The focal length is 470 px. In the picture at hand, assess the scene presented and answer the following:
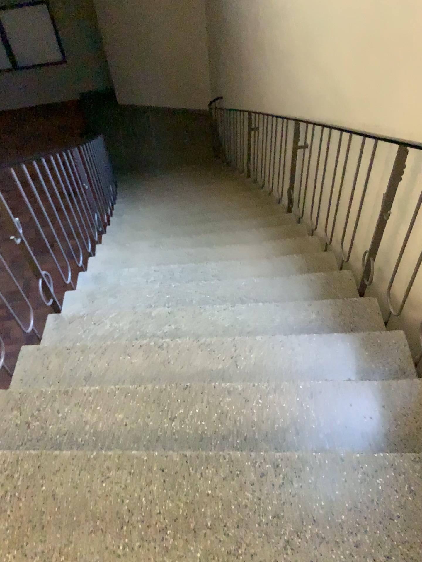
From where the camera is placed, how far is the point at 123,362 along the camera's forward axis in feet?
6.42

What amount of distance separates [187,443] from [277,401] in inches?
13.4

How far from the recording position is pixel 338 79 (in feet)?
9.21

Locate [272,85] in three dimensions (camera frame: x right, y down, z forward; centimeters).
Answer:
(57, -172, 424)

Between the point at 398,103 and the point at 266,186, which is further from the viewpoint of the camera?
the point at 266,186

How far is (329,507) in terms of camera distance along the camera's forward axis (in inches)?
48.2

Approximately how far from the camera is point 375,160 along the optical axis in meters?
2.22

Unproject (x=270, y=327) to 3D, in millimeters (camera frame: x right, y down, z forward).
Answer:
(280, 241, 2172)

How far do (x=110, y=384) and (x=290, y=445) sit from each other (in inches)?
28.6

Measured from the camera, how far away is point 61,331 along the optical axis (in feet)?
7.29

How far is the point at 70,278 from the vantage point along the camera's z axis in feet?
8.82

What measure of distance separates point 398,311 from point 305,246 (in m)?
1.23

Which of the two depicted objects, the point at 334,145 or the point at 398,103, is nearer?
the point at 398,103

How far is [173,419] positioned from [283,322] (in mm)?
820

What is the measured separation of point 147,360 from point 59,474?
2.26 ft

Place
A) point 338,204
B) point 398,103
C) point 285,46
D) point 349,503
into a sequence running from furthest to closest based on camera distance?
point 285,46, point 338,204, point 398,103, point 349,503

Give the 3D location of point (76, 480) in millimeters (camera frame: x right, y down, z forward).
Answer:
(-372, 576, 1310)

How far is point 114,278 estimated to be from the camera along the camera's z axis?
111 inches

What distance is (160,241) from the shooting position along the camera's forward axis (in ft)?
11.7

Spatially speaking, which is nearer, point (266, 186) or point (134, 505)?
point (134, 505)

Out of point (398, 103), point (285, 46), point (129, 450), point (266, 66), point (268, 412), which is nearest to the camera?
point (129, 450)

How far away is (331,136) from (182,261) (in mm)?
1248

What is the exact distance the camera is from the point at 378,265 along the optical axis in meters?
2.28
